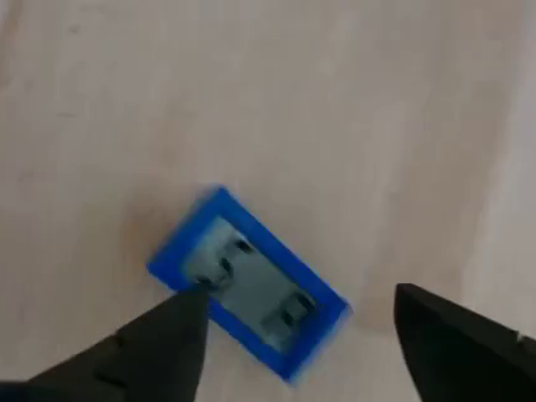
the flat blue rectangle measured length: 6 centimetres
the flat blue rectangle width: 3 centimetres
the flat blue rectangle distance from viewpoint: 13 centimetres
